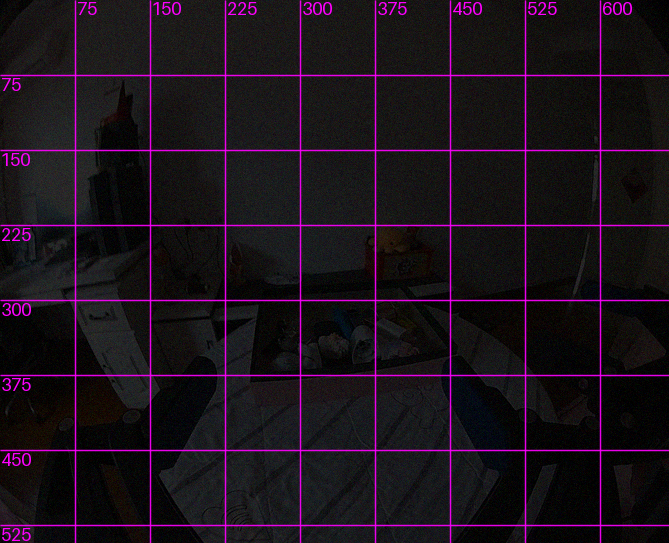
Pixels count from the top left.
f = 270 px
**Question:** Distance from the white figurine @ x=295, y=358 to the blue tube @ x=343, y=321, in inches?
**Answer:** 5.4 inches.

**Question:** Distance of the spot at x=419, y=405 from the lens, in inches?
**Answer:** 12.4 inches.

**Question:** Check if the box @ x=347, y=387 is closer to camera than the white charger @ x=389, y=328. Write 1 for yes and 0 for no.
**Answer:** 1

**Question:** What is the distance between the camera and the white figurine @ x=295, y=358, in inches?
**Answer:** 13.8 inches.

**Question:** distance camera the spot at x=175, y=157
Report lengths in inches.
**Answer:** 44.1 inches.

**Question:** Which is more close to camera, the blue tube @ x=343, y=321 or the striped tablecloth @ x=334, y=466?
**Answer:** The striped tablecloth.

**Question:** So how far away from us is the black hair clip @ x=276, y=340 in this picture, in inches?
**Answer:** 16.9 inches.

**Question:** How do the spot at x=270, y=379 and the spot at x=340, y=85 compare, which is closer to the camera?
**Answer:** The spot at x=270, y=379.

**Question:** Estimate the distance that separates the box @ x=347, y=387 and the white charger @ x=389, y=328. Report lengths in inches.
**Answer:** 5.0 inches.

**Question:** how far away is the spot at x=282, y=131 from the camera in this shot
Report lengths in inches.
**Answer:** 47.9 inches.

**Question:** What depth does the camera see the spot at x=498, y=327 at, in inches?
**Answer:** 64.9 inches.

